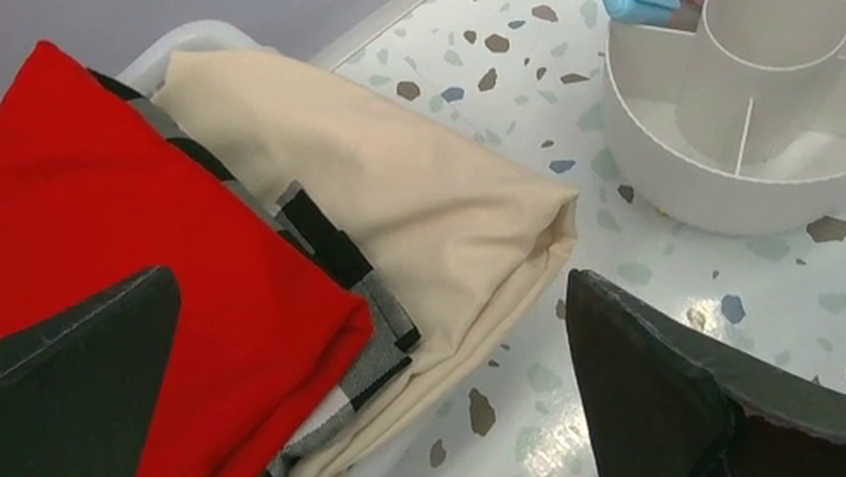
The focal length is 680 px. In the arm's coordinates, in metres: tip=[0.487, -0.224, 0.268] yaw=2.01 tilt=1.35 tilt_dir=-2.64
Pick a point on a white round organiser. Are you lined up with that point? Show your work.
White round organiser: at (753, 123)
Spot straight below the gripper: (503, 433)
Gap right in the picture ≈ 0.141 m
Gap up in the picture ≈ 0.129 m
Picture right, in the arm's axes = (cos(yaw), sin(yaw)) = (cos(2.01), sin(2.01)) = (-0.425, 0.905)
Picture up, in the arm's axes = (-sin(yaw), cos(yaw)) = (-0.905, -0.425)
Move = gap right * picture right + gap up * picture up = 0.141 * (-0.425, 0.905) + 0.129 * (-0.905, -0.425) = (-0.177, 0.073) m
Goal = tip + move = (0.487, -0.224) + (-0.177, 0.073) = (0.310, -0.151) m
Length of the move = sqrt((-0.177)^2 + 0.073^2) = 0.191 m
Lined up (within 0.02 m)? 0.191 >= 0.02, so no
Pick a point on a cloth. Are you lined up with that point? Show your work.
Cloth: at (467, 232)
Spot straight below the gripper: (503, 433)
Gap right in the picture ≈ 0.003 m
Gap up in the picture ≈ 0.066 m
Picture right, in the arm's axes = (cos(yaw), sin(yaw)) = (cos(2.01), sin(2.01)) = (-0.425, 0.905)
Picture up, in the arm's axes = (-sin(yaw), cos(yaw)) = (-0.905, -0.425)
Move = gap right * picture right + gap up * picture up = 0.003 * (-0.425, 0.905) + 0.066 * (-0.905, -0.425) = (-0.061, -0.025) m
Goal = tip + move = (0.487, -0.224) + (-0.061, -0.025) = (0.426, -0.249) m
Length of the move = sqrt((-0.061)^2 + (-0.025)^2) = 0.066 m
Lined up (within 0.02 m)? 0.066 >= 0.02, so no
